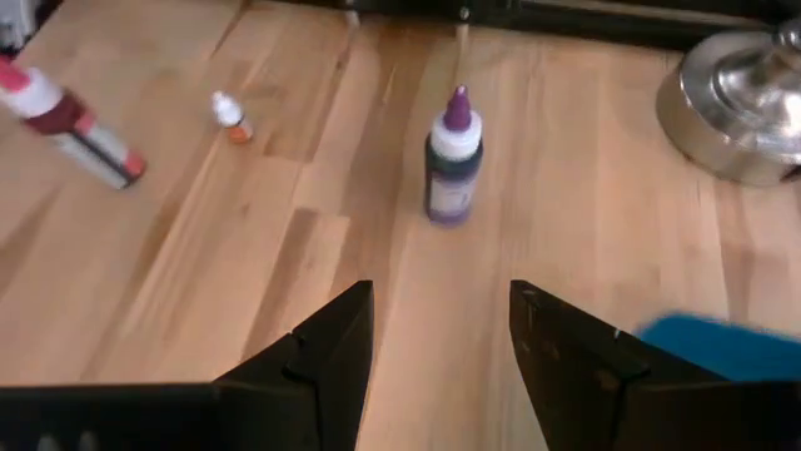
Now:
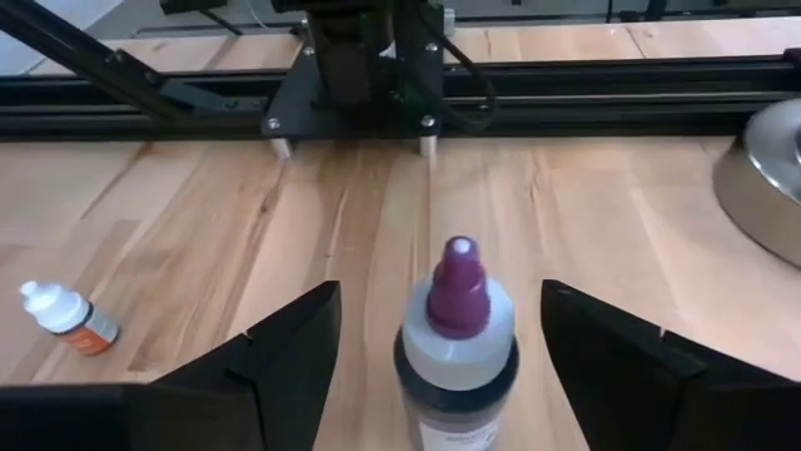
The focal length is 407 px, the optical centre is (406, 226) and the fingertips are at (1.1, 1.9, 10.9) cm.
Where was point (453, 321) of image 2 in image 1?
[454, 122]
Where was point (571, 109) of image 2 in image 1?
[576, 15]
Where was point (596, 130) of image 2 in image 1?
[591, 35]
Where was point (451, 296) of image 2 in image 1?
[454, 111]
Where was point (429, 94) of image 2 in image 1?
out of view
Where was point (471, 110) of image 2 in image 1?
[499, 7]
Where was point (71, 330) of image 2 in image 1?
[233, 125]
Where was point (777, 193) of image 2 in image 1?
[690, 108]
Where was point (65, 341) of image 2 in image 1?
[227, 132]
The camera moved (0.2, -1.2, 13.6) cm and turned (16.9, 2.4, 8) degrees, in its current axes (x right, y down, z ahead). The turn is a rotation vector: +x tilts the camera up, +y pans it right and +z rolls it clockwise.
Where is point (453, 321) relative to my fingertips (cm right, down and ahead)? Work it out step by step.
In image 1: (454, 122)
Lens distortion: small
Corrected for the turn = (454, 122) rotated by (-16.9, -2.4, -8) degrees = (429, 240)
Disparity in y = 240 - 321 = -81 px
Pixels from centre = 240 - 226 = 14 px
Depth = (focal length * move down - pixels from centre * move ahead) / disparity = (407 * (-1.2) - 14 * 13.6) / (-81) = (-488.4 - 190.4) / (-81) = -678.8 / (-81) = 8.4 cm
Right of the camera = (x - centre x) * depth / focal length = (453 - 406) * 8.4 / 407 = 1.0 cm
Down from the camera = (y - centre y) * depth / focal length = (321 - 226) * 8.4 / 407 = 2.0 cm
Offset = (right, down, depth) - fingertips = (1.0, 2.0, 8.4) - (1.1, 1.9, 10.9) = (-0.1, 0.1, -2.5) cm
Between the fingers? yes
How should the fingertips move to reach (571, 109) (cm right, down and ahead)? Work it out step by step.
In image 1: (576, 15)
Lens distortion: small
Corrected for the turn = (576, 15) rotated by (-16.9, -2.4, -8) degrees = (521, 135)
Disparity in x = 521 - 571 = -50 px
Pixels from centre = 521 - 406 = 115 px
Depth = (focal length * move right - pixels from centre * move ahead) / disparity = (407 * 0.2 - 115 * 13.6) / (-50) = (81.4 - 1564) / (-50) = -1482.6 / (-50) = 29.7 cm
Right of the camera = (x - centre x) * depth / focal length = (571 - 406) * 29.7 / 407 = 12.0 cm
Down from the camera = (y - centre y) * depth / focal length = (109 - 226) * 29.7 / 407 = -8.5 cm
Offset = (right, down, depth) - fingertips = (12.0, -8.5, 29.7) - (1.1, 1.9, 10.9) = (10.9, -10.4, 18.8) cm
Between the fingers? no
